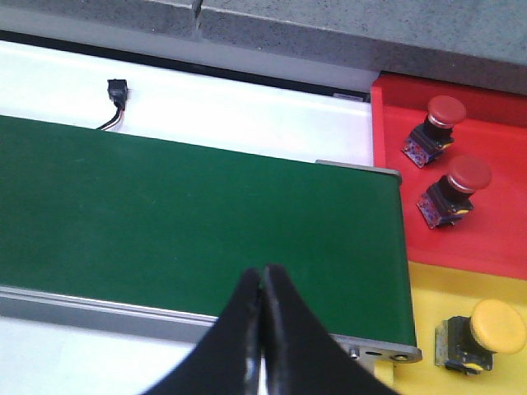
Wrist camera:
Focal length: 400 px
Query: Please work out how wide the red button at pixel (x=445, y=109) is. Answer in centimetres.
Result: 3.6 centimetres
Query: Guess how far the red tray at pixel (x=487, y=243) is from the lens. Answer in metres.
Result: 0.409 metres
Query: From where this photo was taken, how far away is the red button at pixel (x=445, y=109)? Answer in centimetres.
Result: 40.8 centimetres
